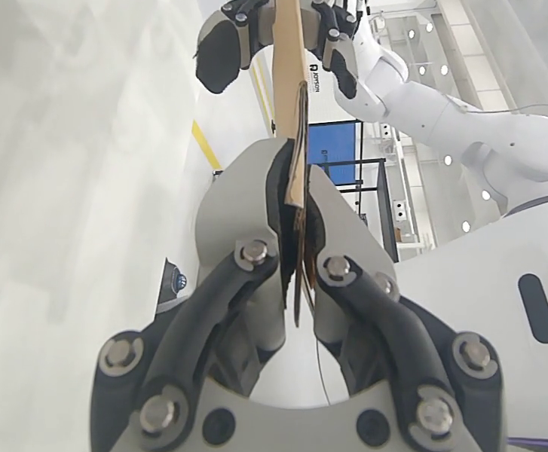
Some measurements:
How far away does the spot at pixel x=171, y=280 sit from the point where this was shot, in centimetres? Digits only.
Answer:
94
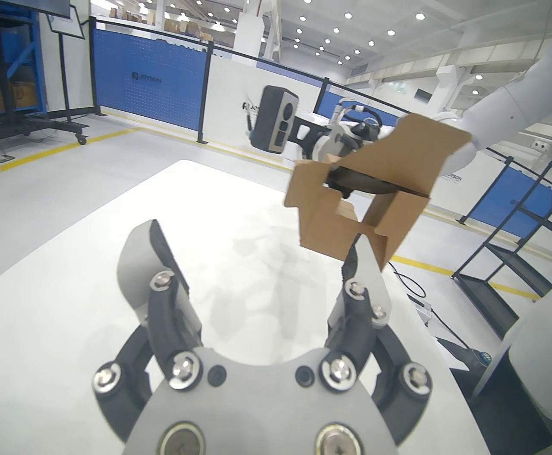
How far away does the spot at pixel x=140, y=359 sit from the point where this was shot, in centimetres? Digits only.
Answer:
7
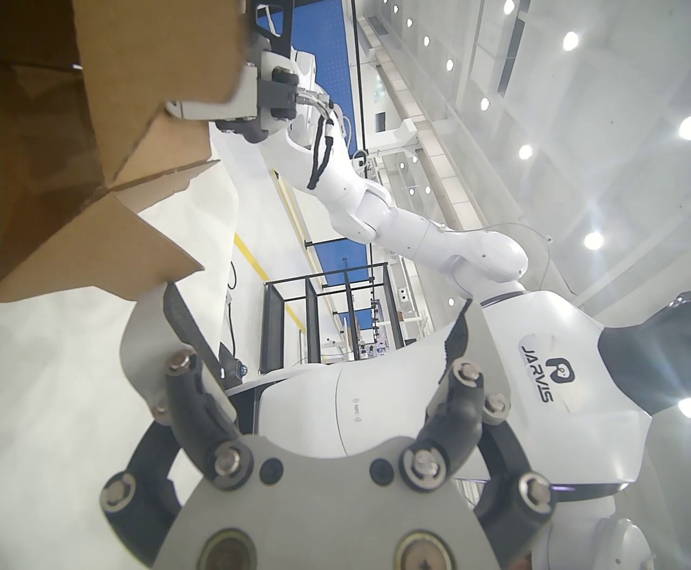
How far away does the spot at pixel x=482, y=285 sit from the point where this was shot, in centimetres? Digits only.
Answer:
49
